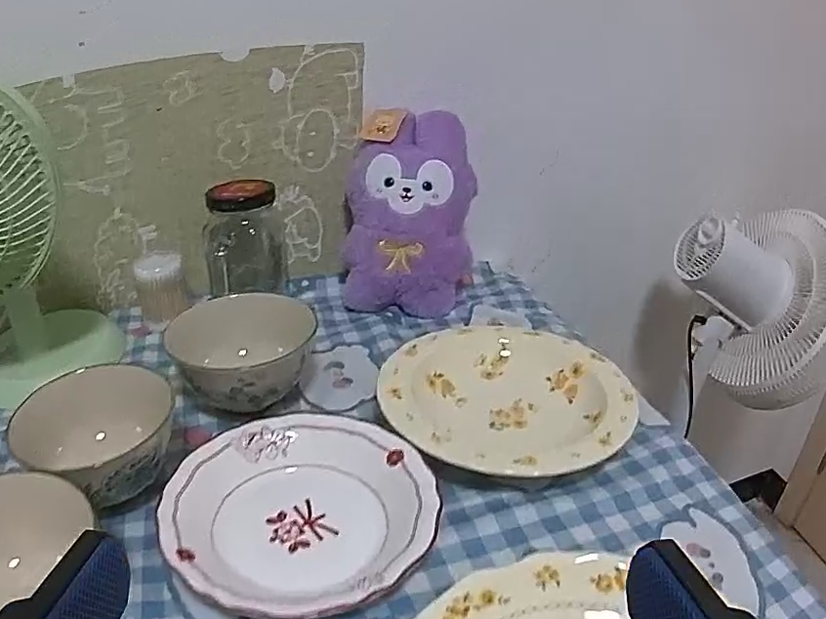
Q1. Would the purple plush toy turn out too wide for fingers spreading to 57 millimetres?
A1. yes

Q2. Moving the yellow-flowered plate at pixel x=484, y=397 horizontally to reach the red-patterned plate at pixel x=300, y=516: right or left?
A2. left

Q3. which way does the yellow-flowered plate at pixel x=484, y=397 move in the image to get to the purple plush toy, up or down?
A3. up

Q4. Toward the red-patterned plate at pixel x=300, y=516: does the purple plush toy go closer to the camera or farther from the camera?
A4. closer

